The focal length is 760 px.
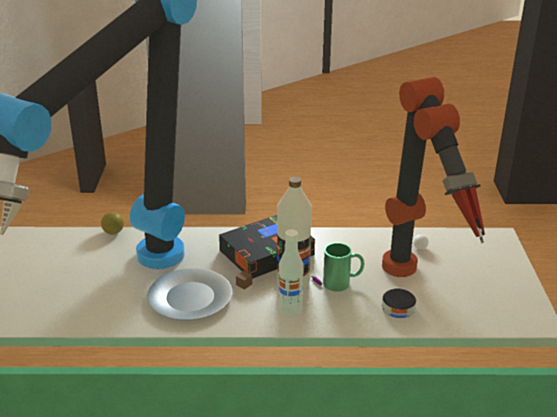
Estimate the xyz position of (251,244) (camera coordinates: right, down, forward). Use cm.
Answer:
(-7.3, 9.9, 208.7)

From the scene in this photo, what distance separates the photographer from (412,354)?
274.7 centimetres

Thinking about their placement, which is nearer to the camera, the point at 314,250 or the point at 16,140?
the point at 16,140

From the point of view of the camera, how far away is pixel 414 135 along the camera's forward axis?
1.844m

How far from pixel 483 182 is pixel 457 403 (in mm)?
2494

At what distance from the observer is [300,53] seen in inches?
195.30

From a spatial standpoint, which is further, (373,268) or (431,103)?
(373,268)

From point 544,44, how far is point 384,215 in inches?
40.49

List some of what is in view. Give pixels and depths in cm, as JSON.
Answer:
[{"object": "ball", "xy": [112, 222], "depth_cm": 218.9}, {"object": "mug", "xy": [338, 267], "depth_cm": 195.8}]

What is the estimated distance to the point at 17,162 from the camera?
5.241 ft

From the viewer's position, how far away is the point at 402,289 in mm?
1949

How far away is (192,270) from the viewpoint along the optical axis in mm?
2052

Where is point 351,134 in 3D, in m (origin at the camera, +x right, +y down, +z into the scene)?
(0.415, -0.425, 4.337)

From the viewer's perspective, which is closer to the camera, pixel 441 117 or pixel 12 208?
pixel 12 208

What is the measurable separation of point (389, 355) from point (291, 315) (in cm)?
94.5

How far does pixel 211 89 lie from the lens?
3250 millimetres

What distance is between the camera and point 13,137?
60.83 inches

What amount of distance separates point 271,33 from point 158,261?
296.2cm
